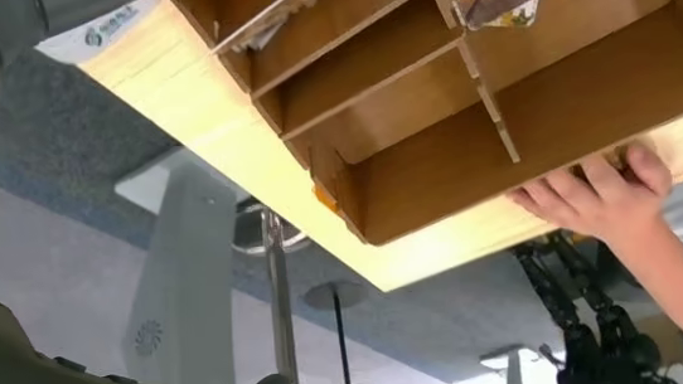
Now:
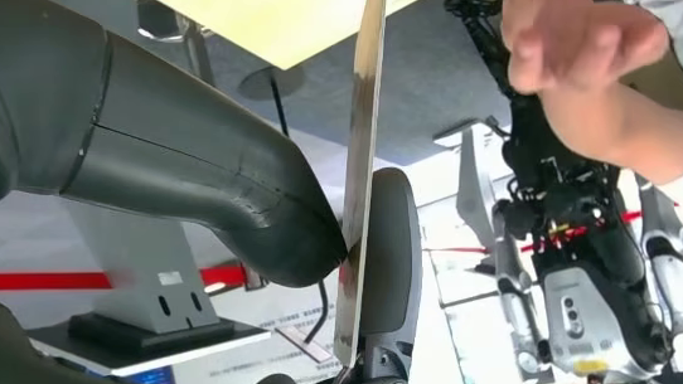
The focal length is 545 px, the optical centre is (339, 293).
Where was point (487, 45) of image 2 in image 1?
[540, 280]
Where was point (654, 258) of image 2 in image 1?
out of view
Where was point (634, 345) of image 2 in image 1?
out of view
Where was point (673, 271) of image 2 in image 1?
out of view
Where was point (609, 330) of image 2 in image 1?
out of view
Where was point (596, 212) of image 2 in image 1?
out of view
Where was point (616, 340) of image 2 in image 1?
out of view
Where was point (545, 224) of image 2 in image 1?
out of view
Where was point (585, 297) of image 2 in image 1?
out of view
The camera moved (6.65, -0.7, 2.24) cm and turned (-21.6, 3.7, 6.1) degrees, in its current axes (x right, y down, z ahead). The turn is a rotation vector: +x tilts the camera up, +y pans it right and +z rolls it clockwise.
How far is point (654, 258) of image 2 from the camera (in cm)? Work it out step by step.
In image 1: out of view, so can't triangulate
Depth by eye ≈ 155.1 cm
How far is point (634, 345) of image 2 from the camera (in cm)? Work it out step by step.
In image 1: out of view, so can't triangulate
Depth by eye ≈ 164.1 cm
